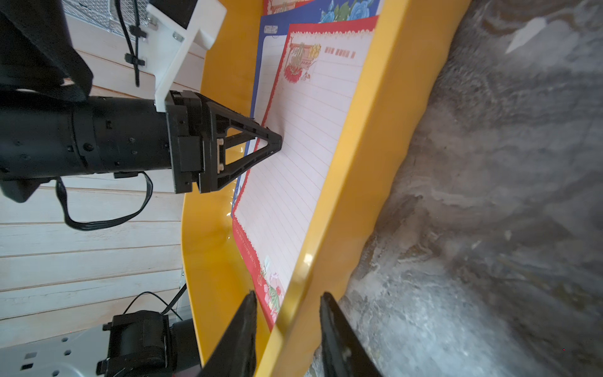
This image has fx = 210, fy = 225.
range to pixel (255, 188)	25 centimetres
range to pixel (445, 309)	10 centimetres
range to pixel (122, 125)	15 centimetres
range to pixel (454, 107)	11 centimetres
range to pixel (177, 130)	15 centimetres
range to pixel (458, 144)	10 centimetres
